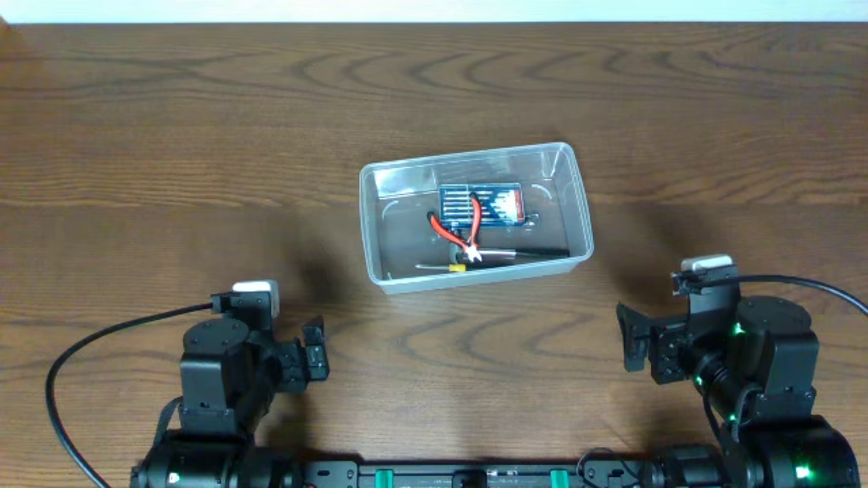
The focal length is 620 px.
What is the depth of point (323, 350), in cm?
68.1
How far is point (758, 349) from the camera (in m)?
0.51
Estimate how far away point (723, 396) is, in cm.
55.4
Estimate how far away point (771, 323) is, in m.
0.50
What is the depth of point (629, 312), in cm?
66.4
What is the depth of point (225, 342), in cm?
54.5
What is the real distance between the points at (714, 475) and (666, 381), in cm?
13.4
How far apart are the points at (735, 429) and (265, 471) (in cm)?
48.0
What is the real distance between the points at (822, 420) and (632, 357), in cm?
17.9
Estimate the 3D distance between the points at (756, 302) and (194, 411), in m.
0.49
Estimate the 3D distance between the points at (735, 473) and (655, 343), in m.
0.15
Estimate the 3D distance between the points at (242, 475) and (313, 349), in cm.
17.8
